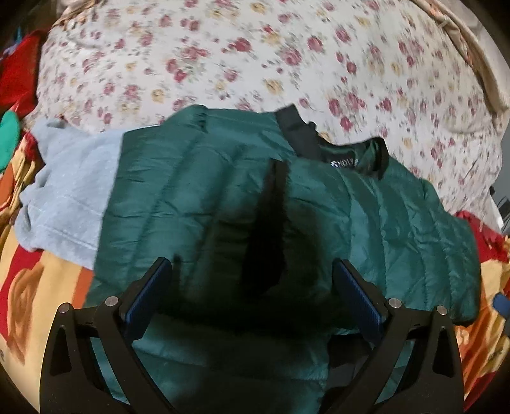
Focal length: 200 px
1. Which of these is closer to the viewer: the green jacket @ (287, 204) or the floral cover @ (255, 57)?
green jacket
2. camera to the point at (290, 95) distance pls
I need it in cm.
24.4
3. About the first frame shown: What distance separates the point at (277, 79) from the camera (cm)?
23.6
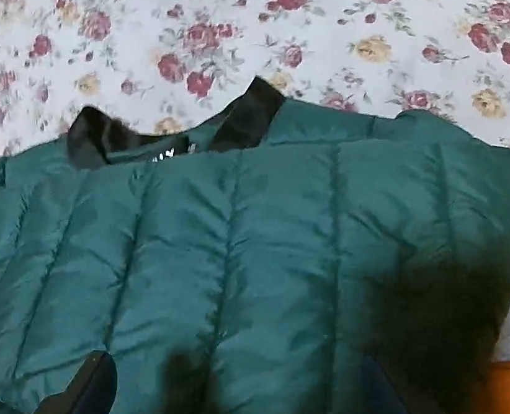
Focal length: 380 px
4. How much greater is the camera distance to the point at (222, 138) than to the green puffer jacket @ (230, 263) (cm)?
8.8
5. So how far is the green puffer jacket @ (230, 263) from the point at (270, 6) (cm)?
22.8
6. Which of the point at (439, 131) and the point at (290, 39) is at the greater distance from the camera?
point at (290, 39)
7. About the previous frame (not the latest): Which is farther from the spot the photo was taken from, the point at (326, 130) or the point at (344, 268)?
point at (326, 130)
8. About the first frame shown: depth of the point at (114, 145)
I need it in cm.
22.3
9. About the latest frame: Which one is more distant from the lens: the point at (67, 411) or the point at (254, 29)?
point at (254, 29)
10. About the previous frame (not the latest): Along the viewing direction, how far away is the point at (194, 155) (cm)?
16.9
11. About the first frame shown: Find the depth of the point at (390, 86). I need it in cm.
23.1
